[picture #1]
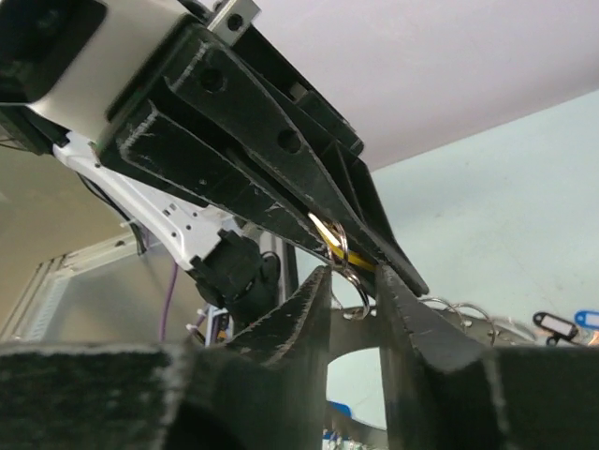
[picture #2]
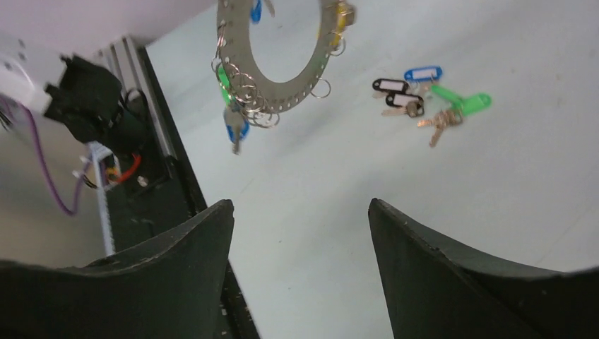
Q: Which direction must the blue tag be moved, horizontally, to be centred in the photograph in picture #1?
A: left
